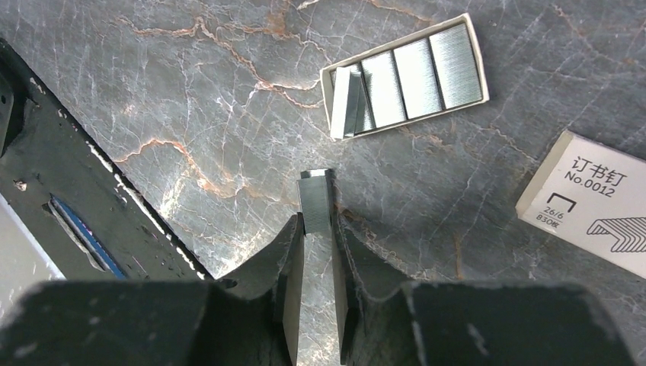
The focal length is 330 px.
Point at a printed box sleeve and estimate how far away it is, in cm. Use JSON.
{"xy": [590, 202], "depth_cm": 9.8}
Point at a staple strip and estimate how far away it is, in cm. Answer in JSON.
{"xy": [316, 194], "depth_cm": 15.0}
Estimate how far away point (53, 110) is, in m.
0.230
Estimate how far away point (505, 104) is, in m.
0.117
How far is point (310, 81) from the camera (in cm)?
14.6
